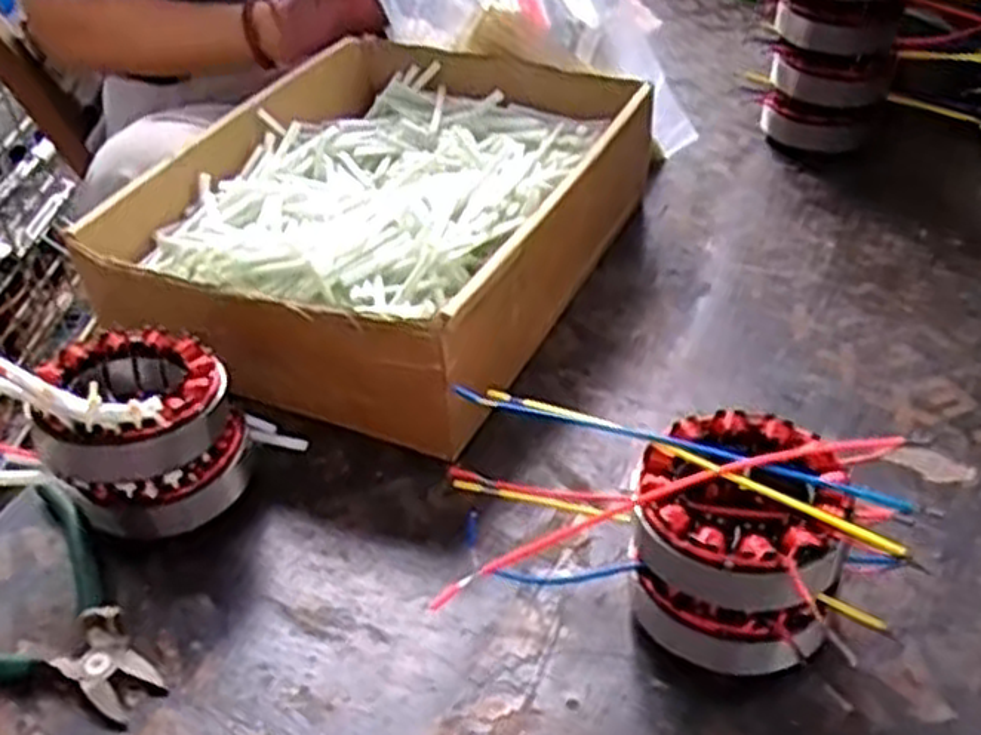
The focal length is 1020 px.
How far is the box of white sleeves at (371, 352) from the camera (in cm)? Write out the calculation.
Opposite edges: (66, 231), (620, 231)
True size ≈ 35.4 cm
Size in pixels = 620 − 66 = 554 px
Distance from the camera = focal length × true size / size in pixels = 1020 × 35.4 / 554 = 65.2 cm
